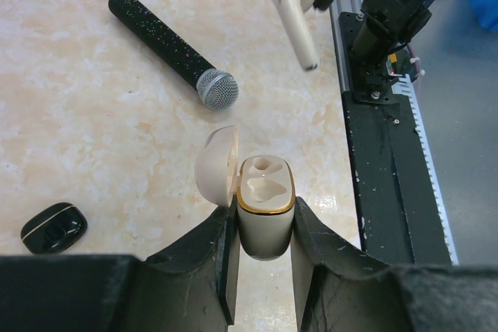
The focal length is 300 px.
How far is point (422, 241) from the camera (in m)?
0.384
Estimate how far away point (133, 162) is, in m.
0.354
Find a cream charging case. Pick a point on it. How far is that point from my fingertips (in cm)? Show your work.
Where the fingertips would meet: at (264, 205), depth ~ 14.9 cm
Cream charging case: at (262, 183), depth ~ 11.5 cm
Ahead = object depth - fingertip depth = 11.5 - 14.9 = -3.4 cm
Right of the fingertips ~ -0.1 cm
Down from the fingertips ~ -1.3 cm
Straight-line distance = sqrt(ahead**2 + right**2 + down**2) = sqrt((-3.4)**2 + (-0.1)**2 + (-1.3)**2) = 3.6 cm
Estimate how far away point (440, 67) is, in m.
0.542
